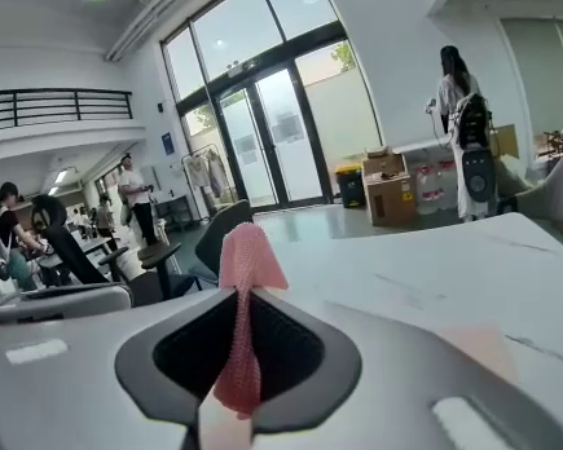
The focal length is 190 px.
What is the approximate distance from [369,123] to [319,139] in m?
0.76

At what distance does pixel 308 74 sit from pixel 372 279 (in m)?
3.11

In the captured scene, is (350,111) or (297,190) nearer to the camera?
(350,111)

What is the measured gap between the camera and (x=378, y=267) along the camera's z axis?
1.207 feet

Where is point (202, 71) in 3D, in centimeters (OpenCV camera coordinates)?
(-137.7, -280.5, 273.0)

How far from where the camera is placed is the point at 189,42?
2533mm

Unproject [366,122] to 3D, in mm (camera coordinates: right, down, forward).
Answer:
(1241, -1381, 2459)

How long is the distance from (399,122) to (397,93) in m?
0.36

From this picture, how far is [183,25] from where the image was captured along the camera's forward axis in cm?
238.1

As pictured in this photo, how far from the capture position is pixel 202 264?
1.32m

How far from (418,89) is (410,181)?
4.097 feet

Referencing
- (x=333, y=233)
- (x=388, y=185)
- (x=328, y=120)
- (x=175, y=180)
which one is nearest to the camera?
(x=388, y=185)

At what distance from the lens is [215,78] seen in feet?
8.99

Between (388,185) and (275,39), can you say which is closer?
(388,185)

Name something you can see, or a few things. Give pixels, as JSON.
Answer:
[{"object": "glass doors", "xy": [284, 135]}, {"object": "mat", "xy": [483, 353]}, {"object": "cloth", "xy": [247, 254]}]

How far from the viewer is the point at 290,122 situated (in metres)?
2.82

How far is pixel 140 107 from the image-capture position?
126.04 inches

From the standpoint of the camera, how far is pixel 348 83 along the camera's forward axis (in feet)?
7.58
